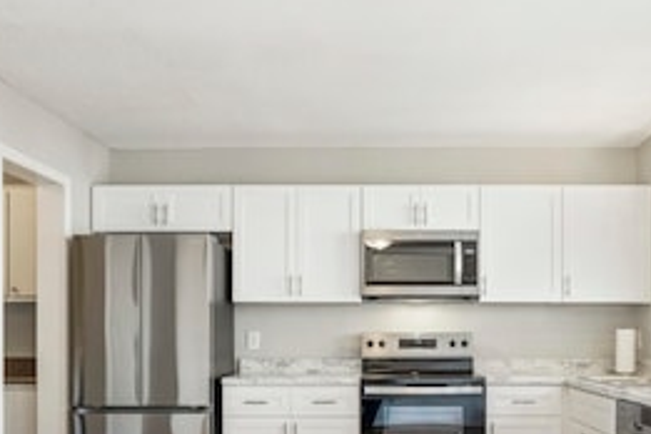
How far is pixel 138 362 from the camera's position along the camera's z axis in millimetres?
4799

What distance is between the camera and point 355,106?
464cm

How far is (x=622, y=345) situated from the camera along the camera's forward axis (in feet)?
16.8

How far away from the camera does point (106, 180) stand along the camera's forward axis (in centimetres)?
567

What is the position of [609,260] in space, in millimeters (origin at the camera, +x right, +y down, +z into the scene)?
(1802, 282, 5172)

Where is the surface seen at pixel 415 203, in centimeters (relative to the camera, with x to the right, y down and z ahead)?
(57, -7, 525)

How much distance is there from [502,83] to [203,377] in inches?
91.6

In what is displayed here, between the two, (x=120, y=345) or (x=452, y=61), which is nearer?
(x=452, y=61)

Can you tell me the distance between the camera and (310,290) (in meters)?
5.23

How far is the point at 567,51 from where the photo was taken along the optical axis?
3.71 meters

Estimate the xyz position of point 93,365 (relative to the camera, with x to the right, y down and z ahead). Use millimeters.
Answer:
(-1350, 875, 4816)

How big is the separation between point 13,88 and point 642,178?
3.76m

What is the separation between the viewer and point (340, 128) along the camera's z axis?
513cm

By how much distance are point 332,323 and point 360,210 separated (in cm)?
80

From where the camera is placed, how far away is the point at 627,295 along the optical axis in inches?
202

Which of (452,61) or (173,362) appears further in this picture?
(173,362)

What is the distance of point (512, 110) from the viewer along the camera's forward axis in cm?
466

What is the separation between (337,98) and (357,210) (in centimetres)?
98

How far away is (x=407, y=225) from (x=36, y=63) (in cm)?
235

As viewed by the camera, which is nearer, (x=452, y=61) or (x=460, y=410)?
(x=452, y=61)

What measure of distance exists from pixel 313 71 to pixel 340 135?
1.29 meters
